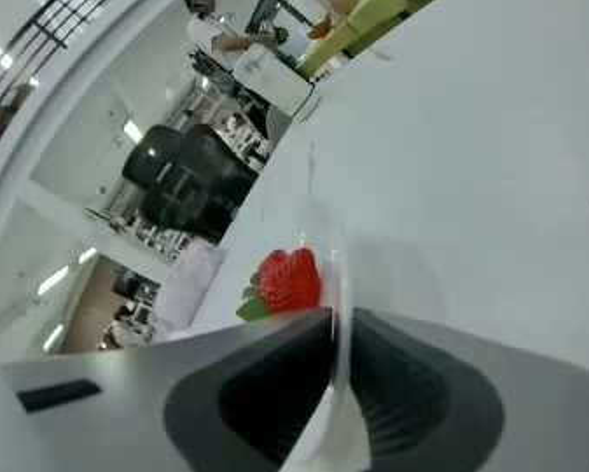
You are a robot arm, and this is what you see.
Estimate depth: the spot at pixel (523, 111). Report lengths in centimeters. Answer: 11.0 centimeters.
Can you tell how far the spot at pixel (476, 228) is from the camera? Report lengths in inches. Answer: 4.6 inches.
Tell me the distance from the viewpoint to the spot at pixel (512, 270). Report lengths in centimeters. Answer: 9.4 centimeters.
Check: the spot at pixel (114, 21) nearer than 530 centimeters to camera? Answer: Yes.
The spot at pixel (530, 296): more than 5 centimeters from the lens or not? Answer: Yes.
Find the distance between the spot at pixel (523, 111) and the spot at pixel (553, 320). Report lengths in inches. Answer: 4.8 inches.
